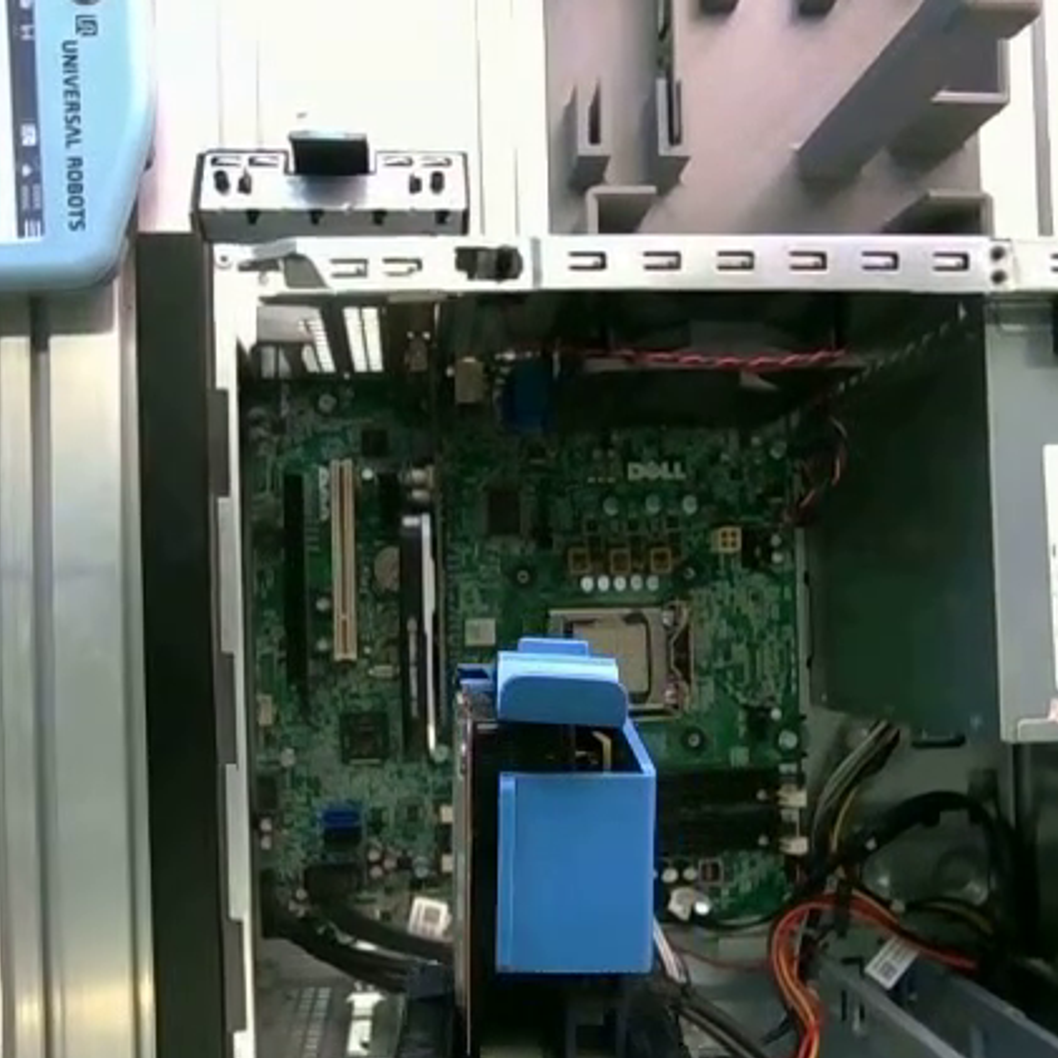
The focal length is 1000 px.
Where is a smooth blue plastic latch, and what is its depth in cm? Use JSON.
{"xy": [574, 823], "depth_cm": 12.1}
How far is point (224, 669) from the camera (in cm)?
28.2
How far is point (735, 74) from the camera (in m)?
0.46
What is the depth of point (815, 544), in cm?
44.8
